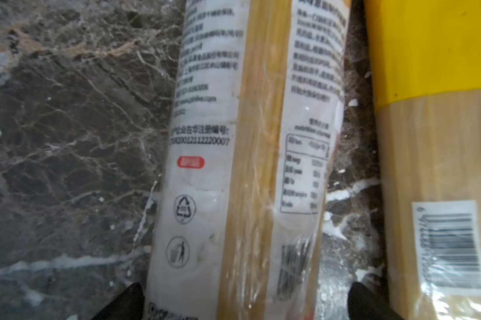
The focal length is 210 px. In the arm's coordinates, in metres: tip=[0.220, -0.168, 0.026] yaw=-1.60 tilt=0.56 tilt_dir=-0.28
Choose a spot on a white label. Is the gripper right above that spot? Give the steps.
White label: at (450, 259)
Going straight down, the gripper lands at: (242, 295)
Offset right in the picture ≈ 0.086 m
Offset up in the picture ≈ 0.017 m
Picture right, in the arm's axes = (cos(yaw), sin(yaw)) = (cos(-1.60), sin(-1.60)) = (-0.029, -1.000)
Picture up, in the arm's axes = (-sin(yaw), cos(yaw)) = (1.000, -0.029)
Move = offset right × picture right + offset up × picture up = 0.086 × (-0.029, -1.000) + 0.017 × (1.000, -0.029) = (0.015, -0.086) m
Goal = tip + move = (0.220, -0.168) + (0.015, -0.086) = (0.235, -0.254) m
Distance to move = √(0.015² + (-0.086)²) = 0.087 m
Lined up (within 0.02 m)? 0.087 ≥ 0.02, so no
